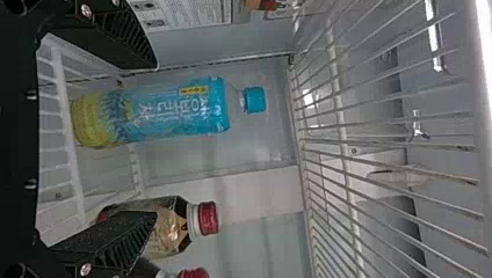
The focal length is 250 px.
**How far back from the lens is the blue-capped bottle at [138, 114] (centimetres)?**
approx. 25.9 cm

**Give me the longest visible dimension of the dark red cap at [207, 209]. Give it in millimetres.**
approx. 34 mm

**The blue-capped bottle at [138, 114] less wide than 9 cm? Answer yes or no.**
yes

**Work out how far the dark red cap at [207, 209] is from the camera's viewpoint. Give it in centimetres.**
approx. 28.5 cm

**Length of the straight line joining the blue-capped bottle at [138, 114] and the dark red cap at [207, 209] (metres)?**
approx. 0.127 m

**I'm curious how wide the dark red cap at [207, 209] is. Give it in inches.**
approx. 0.9 in

